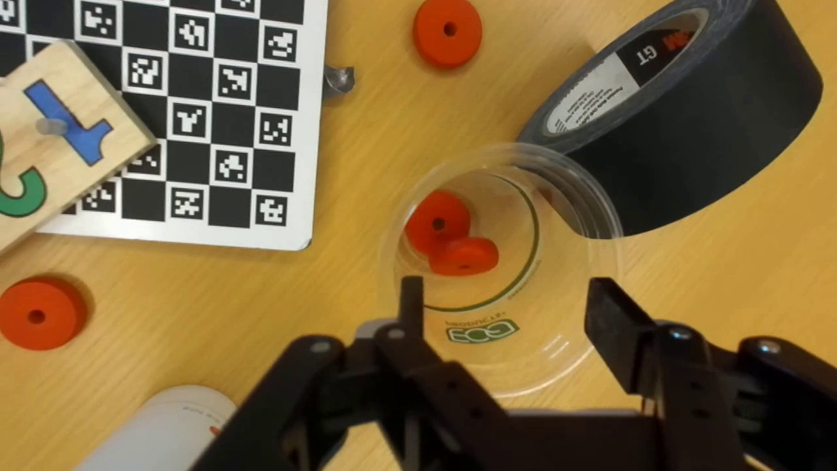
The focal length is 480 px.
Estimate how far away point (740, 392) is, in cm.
11.3
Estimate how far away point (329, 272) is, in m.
0.270
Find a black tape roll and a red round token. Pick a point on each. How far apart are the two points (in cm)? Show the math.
Black tape roll: at (713, 59), depth ~ 16.6 cm
Red round token: at (448, 23), depth ~ 25.2 cm
Difference in the image plane ~ 10.0 cm
Depth difference = 25.2 - 16.6 = 8.6 cm
Total distance = sqrt(difference in the image plane**2 + depth difference**2) = sqrt(10.0**2 + 8.6**2) = 13.2 cm
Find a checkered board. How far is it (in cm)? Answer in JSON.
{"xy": [210, 63], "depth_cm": 22.6}
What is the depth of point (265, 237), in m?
0.242
